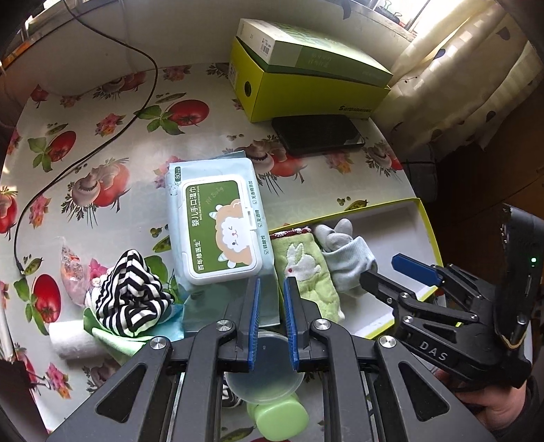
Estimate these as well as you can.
Q: Out of the wet wipes pack located at <219, 228> and the floral tablecloth located at <97, 152>, which is closer in?
A: wet wipes pack
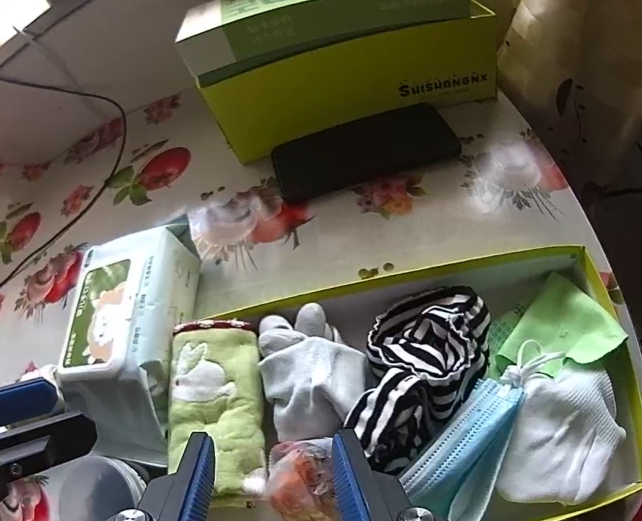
Q: Out of point <439, 128> and the green cloth located at <572, 321>, which is closer in?
A: green cloth located at <572, 321>
